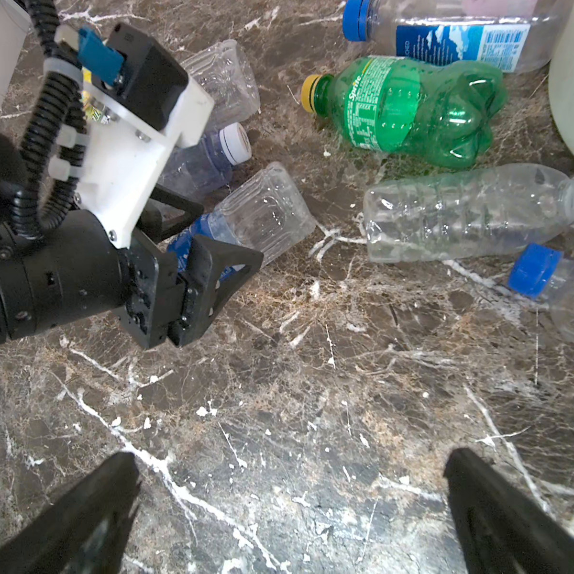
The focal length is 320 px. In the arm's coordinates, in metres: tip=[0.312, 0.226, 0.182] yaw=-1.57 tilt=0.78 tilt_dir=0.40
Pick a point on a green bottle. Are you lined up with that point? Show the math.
Green bottle: at (405, 106)
Going straight down, the gripper lands at: (367, 405)
Offset right in the image ≈ 0.046 m
Offset up in the image ≈ 0.192 m
Image right, in the arm's axes = (cos(yaw), sin(yaw)) = (cos(-1.57), sin(-1.57)) = (0.001, -1.000)
Image up, in the arm's axes = (-sin(yaw), cos(yaw)) = (1.000, 0.001)
Move = offset right · image right + offset up · image up = 0.046 · (0.001, -1.000) + 0.192 · (1.000, 0.001) = (0.192, -0.046) m
New position = tip + move = (0.312, 0.226) + (0.192, -0.046) = (0.504, 0.180) m
Length of the move = √(0.192² + (-0.046)²) = 0.197 m
Lined up (within 0.02 m)? 0.197 ≥ 0.02, so no
